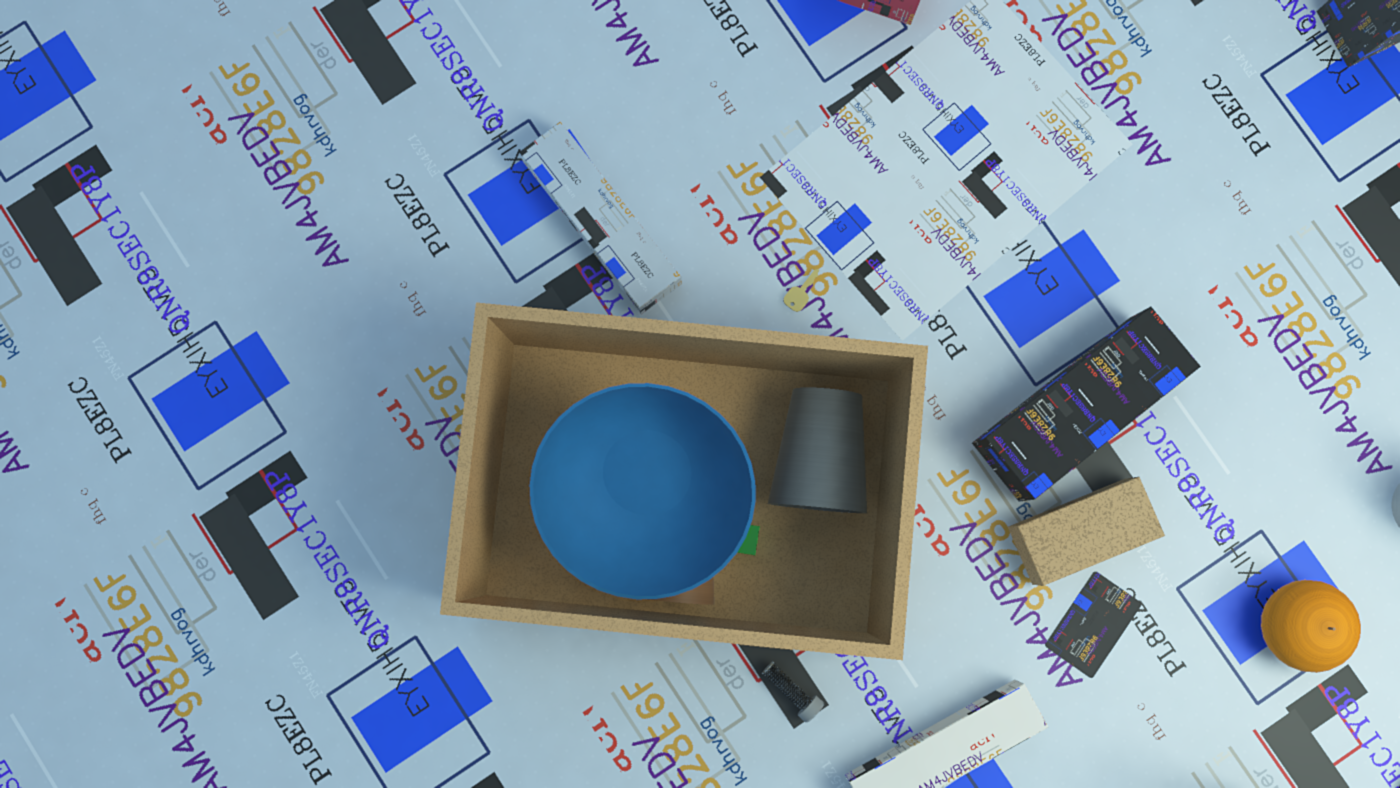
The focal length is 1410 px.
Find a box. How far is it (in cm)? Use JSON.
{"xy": [601, 217], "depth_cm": 132.6}
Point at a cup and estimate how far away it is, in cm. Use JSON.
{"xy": [822, 453], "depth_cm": 125.1}
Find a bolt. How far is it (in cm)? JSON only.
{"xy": [794, 693], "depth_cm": 129.7}
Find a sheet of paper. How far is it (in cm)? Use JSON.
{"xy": [945, 163], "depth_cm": 136.8}
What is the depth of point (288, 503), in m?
1.336
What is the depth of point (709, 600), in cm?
126.5
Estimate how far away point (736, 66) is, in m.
1.380
